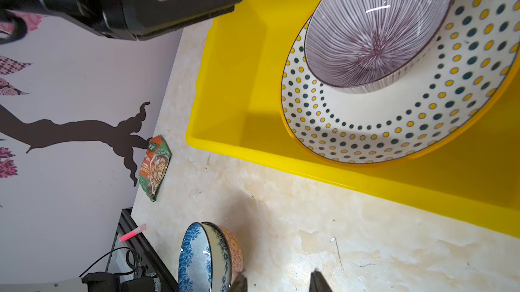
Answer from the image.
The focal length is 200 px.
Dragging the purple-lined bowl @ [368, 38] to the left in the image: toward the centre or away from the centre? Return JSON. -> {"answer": "toward the centre"}
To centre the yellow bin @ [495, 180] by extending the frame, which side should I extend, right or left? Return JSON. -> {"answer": "right"}
